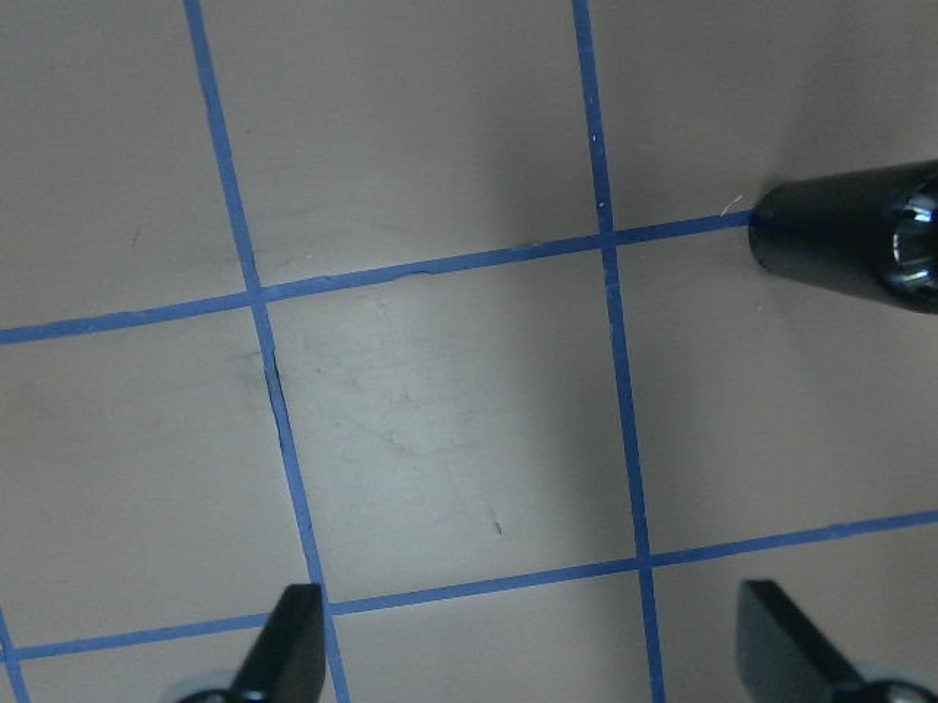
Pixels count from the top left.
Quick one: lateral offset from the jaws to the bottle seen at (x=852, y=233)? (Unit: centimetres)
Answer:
17.4 centimetres right.
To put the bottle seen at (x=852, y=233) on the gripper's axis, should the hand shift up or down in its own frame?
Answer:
Up.
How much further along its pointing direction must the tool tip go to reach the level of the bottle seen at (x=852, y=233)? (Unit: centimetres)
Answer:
18.2 centimetres.
